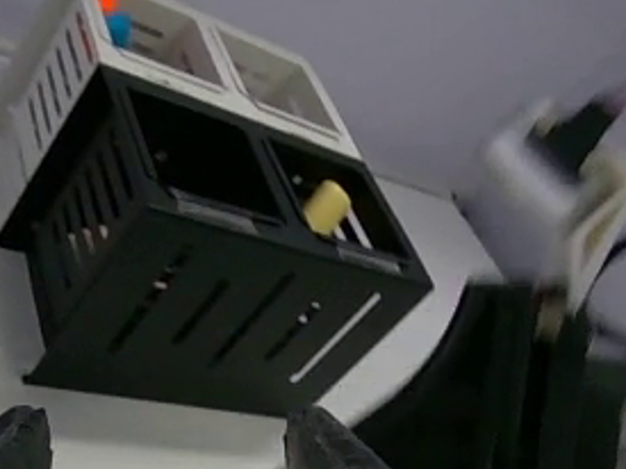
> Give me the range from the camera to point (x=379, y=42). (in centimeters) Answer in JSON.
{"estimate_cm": 84.1}
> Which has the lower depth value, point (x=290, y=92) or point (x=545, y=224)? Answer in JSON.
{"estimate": "point (x=545, y=224)"}
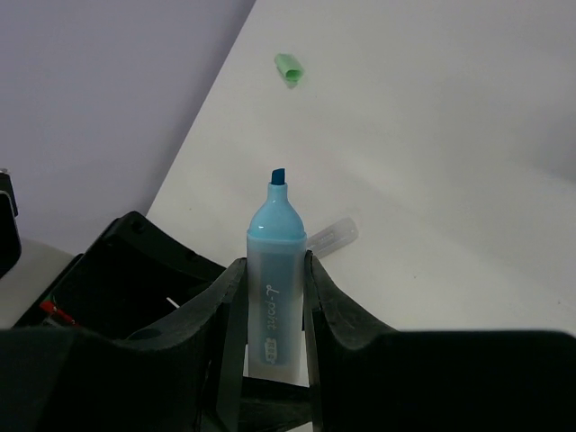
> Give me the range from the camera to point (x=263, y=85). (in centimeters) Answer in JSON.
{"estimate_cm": 48.0}
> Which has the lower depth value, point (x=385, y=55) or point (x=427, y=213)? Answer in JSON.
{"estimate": "point (x=427, y=213)"}
